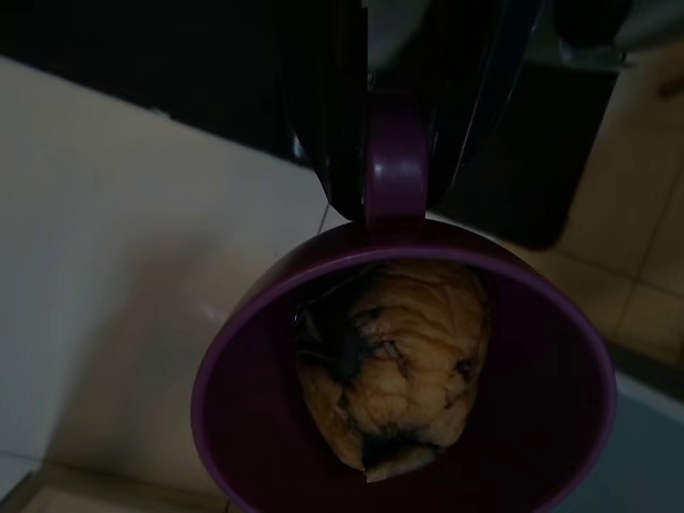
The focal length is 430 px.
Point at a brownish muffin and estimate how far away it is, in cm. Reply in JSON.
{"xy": [390, 389], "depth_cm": 11.8}
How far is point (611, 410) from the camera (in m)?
0.109
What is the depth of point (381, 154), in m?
0.077
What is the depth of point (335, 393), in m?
0.126
